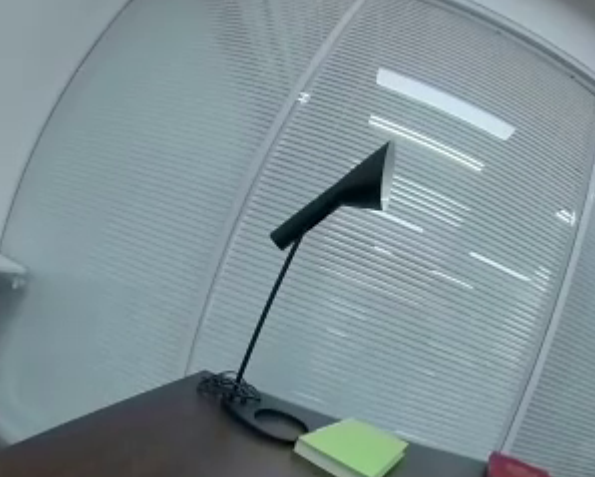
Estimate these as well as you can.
Query: How far is pixel (395, 101) from me, looking through this camera (inches)? Tell me briefly.
Result: Around 40.5 inches.
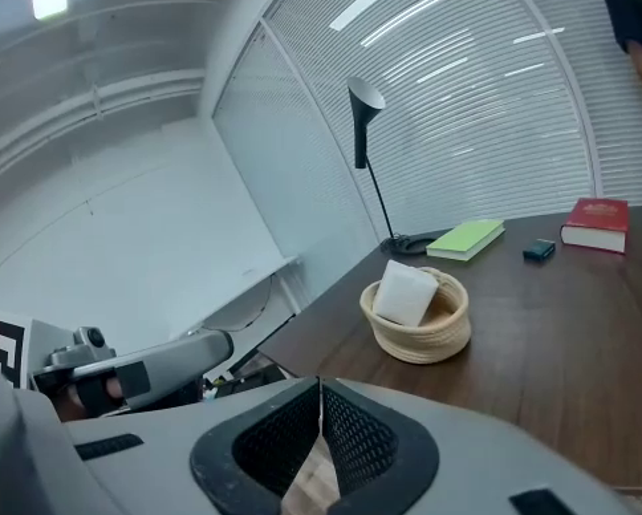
Query: How far is pixel (460, 373) from me, looking through this camera (inches)? Tell me briefly.
Result: Around 8.6 inches.
